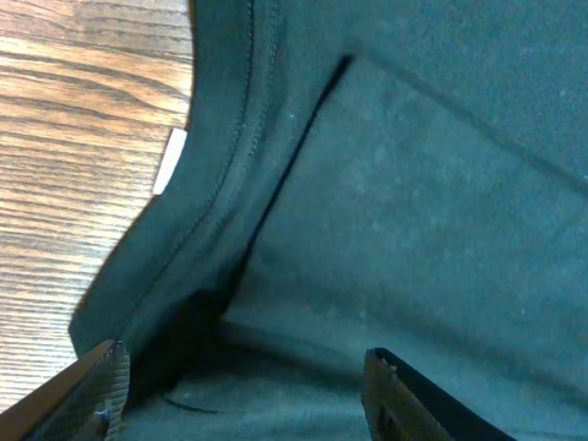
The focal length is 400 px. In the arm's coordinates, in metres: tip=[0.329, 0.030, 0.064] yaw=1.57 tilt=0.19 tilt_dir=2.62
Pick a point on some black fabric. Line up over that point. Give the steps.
Black fabric: at (392, 212)
Going straight down, the gripper lands at: (230, 254)
Gap right in the image ≈ 0.067 m
Gap up in the image ≈ 0.017 m
Image right, in the arm's axes = (cos(yaw), sin(yaw)) = (cos(1.57), sin(1.57)) = (0.001, 1.000)
Image up, in the arm's axes = (-sin(yaw), cos(yaw)) = (-1.000, 0.001)
Move = gap right × image right + gap up × image up = 0.067 × (0.001, 1.000) + 0.017 × (-1.000, 0.001) = (-0.017, 0.067) m
Goal = tip + move = (0.329, 0.030) + (-0.017, 0.067) = (0.312, 0.097) m
Length of the move = √((-0.017)² + 0.067²) = 0.069 m
Lined up before moving (within 0.02 m)? 0.069 ≥ 0.02, so no
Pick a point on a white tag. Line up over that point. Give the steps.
White tag: at (175, 145)
Going straight down, the gripper lands at: (230, 254)
Gap right in the image ≈ -0.020 m
Gap up in the image ≈ 0.044 m
Image right, in the arm's axes = (cos(yaw), sin(yaw)) = (cos(1.57), sin(1.57)) = (0.001, 1.000)
Image up, in the arm's axes = (-sin(yaw), cos(yaw)) = (-1.000, 0.001)
Move = gap right × image right + gap up × image up = -0.020 × (0.001, 1.000) + 0.044 × (-1.000, 0.001) = (-0.044, -0.020) m
Goal = tip + move = (0.329, 0.030) + (-0.044, -0.020) = (0.285, 0.010) m
Length of the move = √((-0.044)² + (-0.020)²) = 0.048 m
Lined up before moving (within 0.02 m)? 0.048 ≥ 0.02, so no
